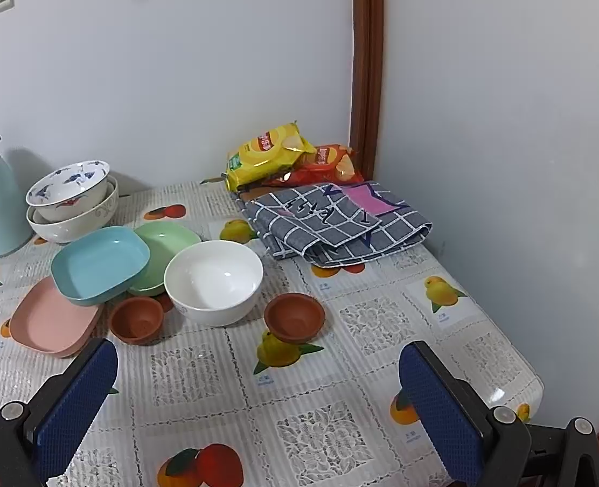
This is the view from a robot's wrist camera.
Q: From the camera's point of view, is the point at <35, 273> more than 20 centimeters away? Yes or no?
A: yes
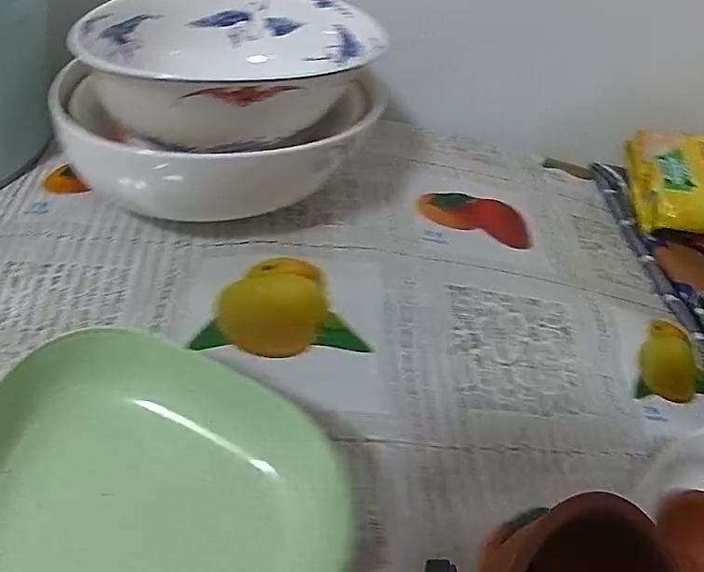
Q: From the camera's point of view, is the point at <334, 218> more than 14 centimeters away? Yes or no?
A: yes
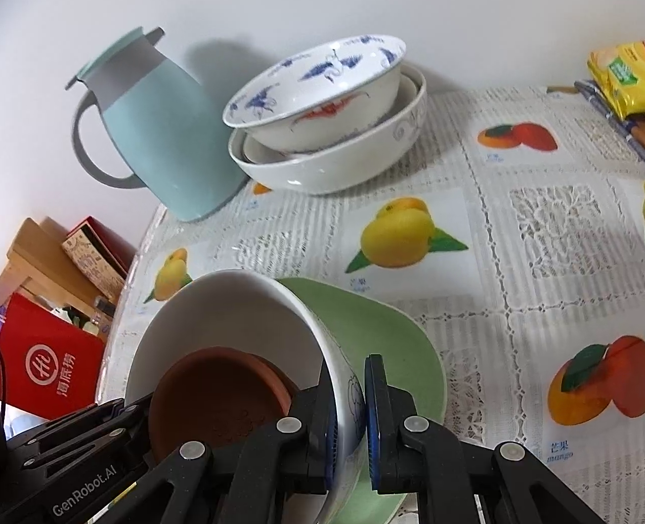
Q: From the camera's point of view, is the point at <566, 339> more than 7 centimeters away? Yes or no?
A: yes
